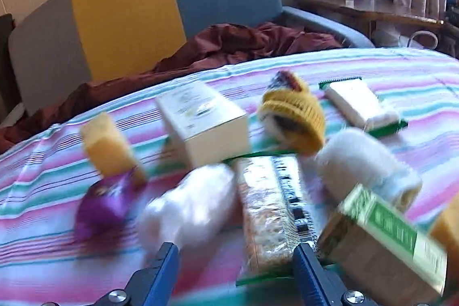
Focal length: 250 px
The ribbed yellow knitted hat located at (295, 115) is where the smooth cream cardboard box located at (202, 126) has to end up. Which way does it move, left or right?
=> Right.
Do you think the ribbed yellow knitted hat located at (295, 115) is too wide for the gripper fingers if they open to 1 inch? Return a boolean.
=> True
